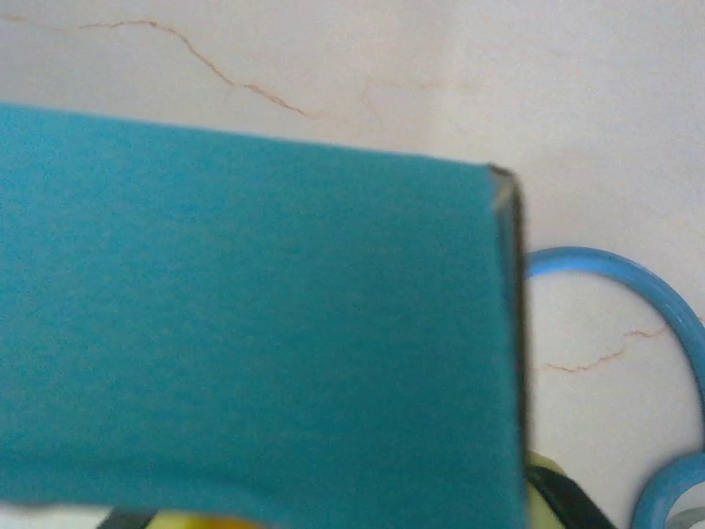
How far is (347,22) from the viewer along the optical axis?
0.567 ft

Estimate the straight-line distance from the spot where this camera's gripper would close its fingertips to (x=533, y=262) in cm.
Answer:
10.2

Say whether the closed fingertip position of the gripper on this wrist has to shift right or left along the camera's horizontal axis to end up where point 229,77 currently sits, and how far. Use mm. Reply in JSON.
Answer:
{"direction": "left", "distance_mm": 47}

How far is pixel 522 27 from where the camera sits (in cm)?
18.1

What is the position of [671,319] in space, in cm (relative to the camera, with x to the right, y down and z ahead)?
(12.4, 2.1, 16.5)

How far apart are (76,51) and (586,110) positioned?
201 millimetres

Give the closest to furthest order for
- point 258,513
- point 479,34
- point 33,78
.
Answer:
1. point 258,513
2. point 33,78
3. point 479,34

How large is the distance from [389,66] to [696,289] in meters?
0.15

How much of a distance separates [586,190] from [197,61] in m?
0.16

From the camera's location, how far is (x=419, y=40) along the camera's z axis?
0.574ft

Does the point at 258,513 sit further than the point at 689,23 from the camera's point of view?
No

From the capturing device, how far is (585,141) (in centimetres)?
17.6

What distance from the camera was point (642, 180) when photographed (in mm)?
176

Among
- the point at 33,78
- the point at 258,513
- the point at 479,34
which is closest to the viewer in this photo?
the point at 258,513

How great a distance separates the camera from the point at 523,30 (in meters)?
0.18

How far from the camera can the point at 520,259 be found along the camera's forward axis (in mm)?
163

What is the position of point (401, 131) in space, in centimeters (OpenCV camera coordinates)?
(2.0, -5.2, 16.8)

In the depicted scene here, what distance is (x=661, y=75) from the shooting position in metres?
0.18

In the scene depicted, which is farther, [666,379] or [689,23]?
[689,23]

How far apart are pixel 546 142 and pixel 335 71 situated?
0.293ft

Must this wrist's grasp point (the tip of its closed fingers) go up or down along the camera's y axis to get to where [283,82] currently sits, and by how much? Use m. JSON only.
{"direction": "up", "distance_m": 0.104}

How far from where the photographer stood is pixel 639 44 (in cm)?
18.6

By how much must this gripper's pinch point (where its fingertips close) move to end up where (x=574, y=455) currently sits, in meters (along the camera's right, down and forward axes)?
(0.080, 0.035, 0.061)

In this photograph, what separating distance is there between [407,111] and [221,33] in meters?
0.08

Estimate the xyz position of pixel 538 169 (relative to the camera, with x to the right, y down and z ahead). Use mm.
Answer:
(75, -38, 172)

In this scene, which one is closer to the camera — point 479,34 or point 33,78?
point 33,78

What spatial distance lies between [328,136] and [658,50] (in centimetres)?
15.1
